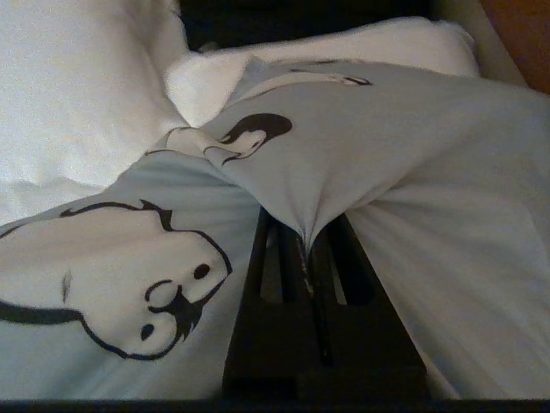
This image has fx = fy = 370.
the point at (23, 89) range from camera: 0.525 meters.
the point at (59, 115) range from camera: 0.537 meters.
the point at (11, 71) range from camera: 0.523 meters.
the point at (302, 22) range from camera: 0.671 meters.
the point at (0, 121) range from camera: 0.522 meters.
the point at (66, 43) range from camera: 0.549 meters.
